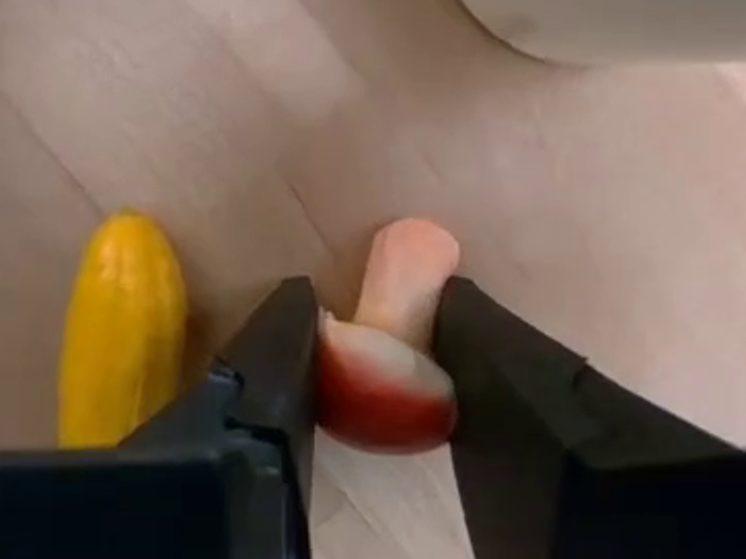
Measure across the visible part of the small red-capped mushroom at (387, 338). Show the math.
True size ≈ 3.5 cm
Endpoints: (386, 451), (389, 225)
Apparent size = √((389 − 386)² + (451 − 225)²) = 226 px
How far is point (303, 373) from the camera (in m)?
0.074
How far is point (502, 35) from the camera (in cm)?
10.8
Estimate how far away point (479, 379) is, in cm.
8.2
